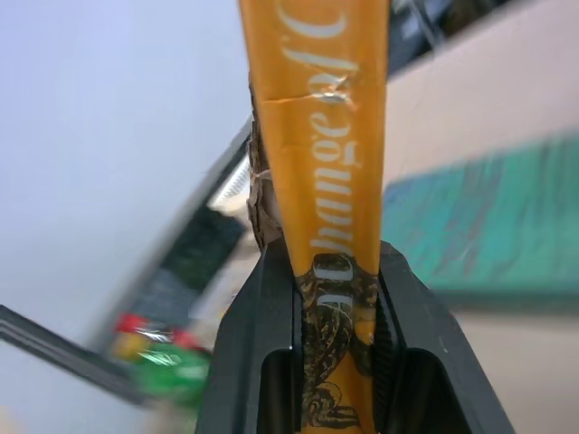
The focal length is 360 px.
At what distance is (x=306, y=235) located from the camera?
0.200 feet

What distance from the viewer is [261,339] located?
58 mm

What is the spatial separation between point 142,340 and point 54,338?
380mm

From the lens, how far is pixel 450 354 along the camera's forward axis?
0.188 feet

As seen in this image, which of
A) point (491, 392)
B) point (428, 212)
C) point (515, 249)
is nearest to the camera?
point (491, 392)

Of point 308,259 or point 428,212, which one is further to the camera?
point 428,212

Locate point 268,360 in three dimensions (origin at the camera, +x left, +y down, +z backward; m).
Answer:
(0.004, 0.022, -0.056)

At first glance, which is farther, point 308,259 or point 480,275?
point 480,275

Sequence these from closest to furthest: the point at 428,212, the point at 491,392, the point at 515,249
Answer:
1. the point at 491,392
2. the point at 515,249
3. the point at 428,212

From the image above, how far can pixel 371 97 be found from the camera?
0.179 feet

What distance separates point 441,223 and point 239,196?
0.38 meters

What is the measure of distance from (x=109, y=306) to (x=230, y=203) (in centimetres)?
33.5

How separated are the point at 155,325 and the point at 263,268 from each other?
43.2cm

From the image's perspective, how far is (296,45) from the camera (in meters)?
0.05

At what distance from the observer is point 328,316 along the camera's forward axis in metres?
0.07

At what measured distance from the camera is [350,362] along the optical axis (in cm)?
6.8

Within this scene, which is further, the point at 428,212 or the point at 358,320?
the point at 428,212

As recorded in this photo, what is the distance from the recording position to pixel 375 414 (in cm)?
6.8

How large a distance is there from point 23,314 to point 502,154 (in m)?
0.79

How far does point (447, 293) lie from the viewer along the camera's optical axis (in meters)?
0.31

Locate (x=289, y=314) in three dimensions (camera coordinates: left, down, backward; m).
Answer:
(0.000, 0.016, -0.060)

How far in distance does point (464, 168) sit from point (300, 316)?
1.220 ft

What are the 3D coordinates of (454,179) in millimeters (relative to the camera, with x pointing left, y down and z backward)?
(-173, -41, -377)
